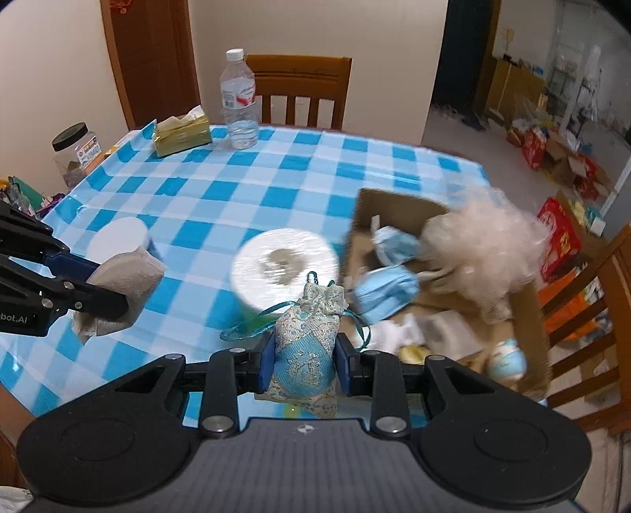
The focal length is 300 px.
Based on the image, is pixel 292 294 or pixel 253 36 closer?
pixel 292 294

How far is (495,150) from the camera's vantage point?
2260 mm

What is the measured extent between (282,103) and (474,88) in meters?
2.702

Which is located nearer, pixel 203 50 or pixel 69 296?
pixel 69 296

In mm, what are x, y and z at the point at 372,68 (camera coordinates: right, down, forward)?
(441, -1358, 1599)

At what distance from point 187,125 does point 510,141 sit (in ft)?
11.047

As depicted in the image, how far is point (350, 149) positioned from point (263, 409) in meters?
0.522

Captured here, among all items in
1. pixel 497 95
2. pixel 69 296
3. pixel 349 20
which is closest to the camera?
pixel 69 296

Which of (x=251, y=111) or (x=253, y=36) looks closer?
(x=251, y=111)

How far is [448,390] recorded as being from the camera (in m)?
0.072

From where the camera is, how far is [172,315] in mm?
340

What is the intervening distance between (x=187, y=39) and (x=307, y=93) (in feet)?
5.084

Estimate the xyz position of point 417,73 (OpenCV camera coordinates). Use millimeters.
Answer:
(743, -1328, 1543)

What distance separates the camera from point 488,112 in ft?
8.734

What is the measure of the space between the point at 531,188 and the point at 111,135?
305.5 centimetres

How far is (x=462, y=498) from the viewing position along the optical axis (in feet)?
0.116

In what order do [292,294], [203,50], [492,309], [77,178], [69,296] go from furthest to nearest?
[203,50], [77,178], [492,309], [292,294], [69,296]

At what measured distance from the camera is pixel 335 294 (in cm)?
15.6

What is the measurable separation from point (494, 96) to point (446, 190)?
3.339 m

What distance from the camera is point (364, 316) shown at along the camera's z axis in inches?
12.43

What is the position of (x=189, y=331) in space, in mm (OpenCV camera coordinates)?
(-140, 73, 328)

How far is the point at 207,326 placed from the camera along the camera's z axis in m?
0.334

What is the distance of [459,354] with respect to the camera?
0.856 ft
